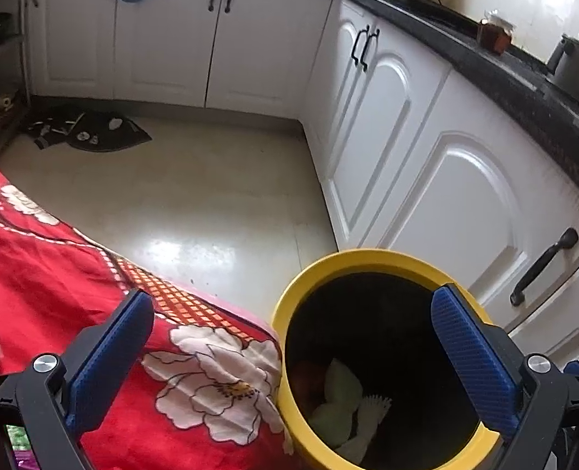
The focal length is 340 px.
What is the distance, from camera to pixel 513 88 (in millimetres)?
333

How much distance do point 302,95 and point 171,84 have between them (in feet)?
1.82

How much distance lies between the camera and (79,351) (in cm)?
7.4

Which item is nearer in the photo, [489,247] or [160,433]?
[160,433]

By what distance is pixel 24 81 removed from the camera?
1.03 metres

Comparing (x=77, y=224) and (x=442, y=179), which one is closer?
(x=442, y=179)

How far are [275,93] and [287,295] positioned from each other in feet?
3.98

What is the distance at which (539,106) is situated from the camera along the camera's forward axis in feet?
0.97

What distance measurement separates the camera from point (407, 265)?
0.39m

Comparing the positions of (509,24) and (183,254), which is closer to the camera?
(509,24)

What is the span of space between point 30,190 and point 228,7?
97.5 cm

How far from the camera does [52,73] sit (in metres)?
1.09

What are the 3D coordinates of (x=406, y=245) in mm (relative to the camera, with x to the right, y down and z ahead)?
(224, 24, 632)

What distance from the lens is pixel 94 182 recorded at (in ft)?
3.43

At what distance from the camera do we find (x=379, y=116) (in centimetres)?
76.4

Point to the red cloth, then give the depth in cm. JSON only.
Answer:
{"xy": [28, 235], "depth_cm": 22.3}

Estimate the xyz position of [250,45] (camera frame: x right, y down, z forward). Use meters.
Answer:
(-0.152, -0.726, 1.172)

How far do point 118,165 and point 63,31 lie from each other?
635 mm
